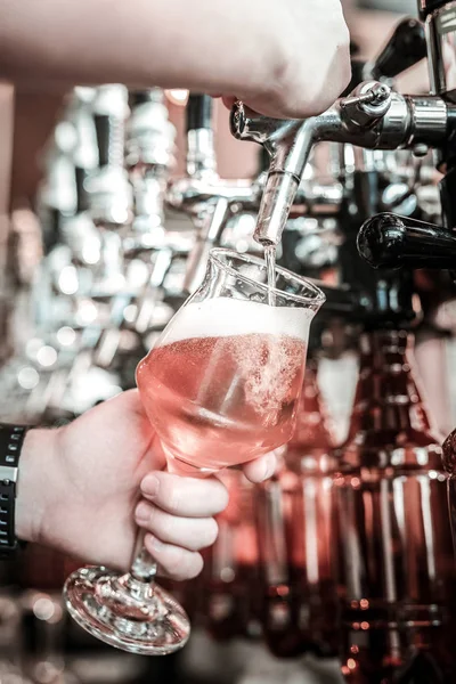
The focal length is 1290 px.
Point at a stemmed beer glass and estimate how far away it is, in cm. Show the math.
Position in the image: (208, 420)
Endpoints: (112, 642), (276, 269)
Size in the image = sqrt((276 - 112)^2 + (642 - 269)^2) = 407 px
Real size ≈ 20.4 cm
Distance = focal length * real size / size in the image = 1290 * 20.4 / 407 = 64.7 cm
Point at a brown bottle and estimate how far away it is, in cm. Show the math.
Position in the image: (300, 537)
Endpoints: (295, 653), (309, 359)
Size in the image = sqrt((309 - 295)^2 + (653 - 359)^2) = 294 px
Real size ≈ 21.8 cm
Distance = focal length * real size / size in the image = 1290 * 21.8 / 294 = 95.7 cm
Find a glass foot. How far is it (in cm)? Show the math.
Position in the image: (127, 611)
Endpoints: (65, 585), (187, 638)
Size in the image = sqrt((187 - 65)^2 + (638 - 585)^2) = 133 px
Real size ≈ 7.3 cm
Distance = focal length * real size / size in the image = 1290 * 7.3 / 133 = 70.8 cm
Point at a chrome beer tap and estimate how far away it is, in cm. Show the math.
Position in the image: (343, 127)
Endpoints: (270, 165), (441, 99)
Size in the image = sqrt((441 - 270)^2 + (165 - 99)^2) = 183 px
Real size ≈ 9.0 cm
Distance = focal length * real size / size in the image = 1290 * 9.0 / 183 = 63.4 cm
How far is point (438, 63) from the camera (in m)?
0.692
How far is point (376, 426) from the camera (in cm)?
80.1
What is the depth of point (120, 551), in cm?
81.7
